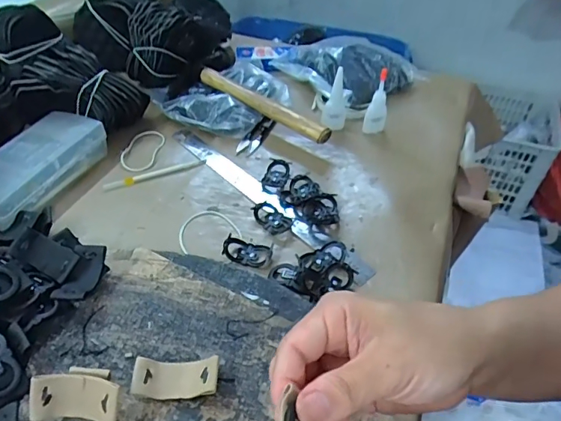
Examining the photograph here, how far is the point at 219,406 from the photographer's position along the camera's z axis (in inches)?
12.79

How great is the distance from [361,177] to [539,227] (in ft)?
3.660

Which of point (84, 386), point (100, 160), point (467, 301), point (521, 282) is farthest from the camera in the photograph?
point (521, 282)

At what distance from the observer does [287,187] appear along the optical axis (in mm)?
514

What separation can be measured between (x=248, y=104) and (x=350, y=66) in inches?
6.10

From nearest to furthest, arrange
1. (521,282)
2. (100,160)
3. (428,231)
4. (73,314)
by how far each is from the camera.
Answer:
(73,314)
(428,231)
(100,160)
(521,282)

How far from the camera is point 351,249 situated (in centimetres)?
45.9

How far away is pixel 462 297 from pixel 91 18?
983mm

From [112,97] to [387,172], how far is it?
0.327 m

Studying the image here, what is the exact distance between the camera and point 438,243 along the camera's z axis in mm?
471

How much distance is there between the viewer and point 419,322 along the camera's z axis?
23.8 cm

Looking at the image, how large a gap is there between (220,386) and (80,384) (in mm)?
95

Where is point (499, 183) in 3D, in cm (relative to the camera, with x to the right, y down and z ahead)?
(65.3, -7.9, 136.8)

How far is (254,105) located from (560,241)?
120.1cm

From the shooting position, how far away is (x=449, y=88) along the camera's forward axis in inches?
26.10

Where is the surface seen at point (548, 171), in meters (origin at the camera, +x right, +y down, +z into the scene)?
(0.774, -0.114, 1.327)

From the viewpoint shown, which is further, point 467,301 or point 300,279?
point 467,301

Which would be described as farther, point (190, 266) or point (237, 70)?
point (237, 70)

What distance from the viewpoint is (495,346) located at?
0.798 ft

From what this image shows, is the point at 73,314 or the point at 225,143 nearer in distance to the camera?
the point at 73,314

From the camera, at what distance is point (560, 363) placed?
27.3cm

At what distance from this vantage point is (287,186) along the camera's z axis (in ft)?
1.691

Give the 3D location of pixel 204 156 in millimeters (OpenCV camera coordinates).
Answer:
(-90, -65, 549)
